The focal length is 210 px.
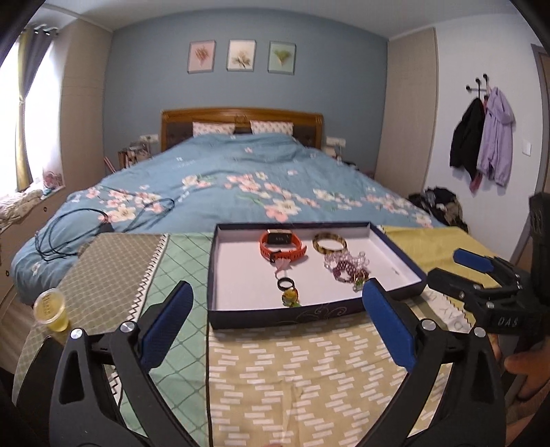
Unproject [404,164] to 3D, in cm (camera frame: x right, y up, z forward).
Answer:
(142.4, 64.3, 200.1)

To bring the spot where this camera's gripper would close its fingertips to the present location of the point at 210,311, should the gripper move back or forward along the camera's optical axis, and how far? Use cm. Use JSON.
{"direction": "forward", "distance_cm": 5.1}

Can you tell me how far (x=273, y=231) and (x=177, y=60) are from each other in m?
2.52

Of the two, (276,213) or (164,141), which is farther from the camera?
(164,141)

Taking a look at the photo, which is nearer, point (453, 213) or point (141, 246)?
point (141, 246)

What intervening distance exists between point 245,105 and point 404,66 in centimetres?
197.0

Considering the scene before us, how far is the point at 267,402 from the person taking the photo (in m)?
0.13

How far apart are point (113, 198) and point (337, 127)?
2357 millimetres

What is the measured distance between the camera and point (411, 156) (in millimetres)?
1886

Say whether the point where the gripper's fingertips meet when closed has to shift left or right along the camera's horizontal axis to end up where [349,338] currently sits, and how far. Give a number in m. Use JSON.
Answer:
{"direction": "right", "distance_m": 0.079}

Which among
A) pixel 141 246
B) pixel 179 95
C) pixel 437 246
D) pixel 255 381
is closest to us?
pixel 255 381

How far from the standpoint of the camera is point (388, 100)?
209.6 cm

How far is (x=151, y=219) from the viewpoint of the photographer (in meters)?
0.60

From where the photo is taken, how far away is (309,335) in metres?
0.20

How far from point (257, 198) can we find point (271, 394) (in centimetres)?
57.9

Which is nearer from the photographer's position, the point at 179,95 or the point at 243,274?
the point at 243,274

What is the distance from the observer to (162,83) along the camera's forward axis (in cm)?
176.0

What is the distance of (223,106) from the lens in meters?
2.02

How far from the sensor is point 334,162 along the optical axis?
155.9 cm

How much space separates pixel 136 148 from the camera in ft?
6.43

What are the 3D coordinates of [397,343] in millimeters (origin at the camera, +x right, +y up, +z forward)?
(50, -51, 67)

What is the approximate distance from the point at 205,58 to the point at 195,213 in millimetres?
2209

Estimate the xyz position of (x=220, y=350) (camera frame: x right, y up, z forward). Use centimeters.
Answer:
(-5.5, -12.5, 17.3)

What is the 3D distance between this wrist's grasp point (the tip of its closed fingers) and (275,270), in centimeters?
16.7

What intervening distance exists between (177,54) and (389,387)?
9.278 ft

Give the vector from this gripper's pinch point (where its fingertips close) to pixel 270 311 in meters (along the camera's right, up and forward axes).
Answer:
(-0.007, -0.053, 0.063)

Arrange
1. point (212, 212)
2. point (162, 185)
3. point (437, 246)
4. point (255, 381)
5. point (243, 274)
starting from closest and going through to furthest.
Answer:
point (255, 381)
point (243, 274)
point (437, 246)
point (212, 212)
point (162, 185)
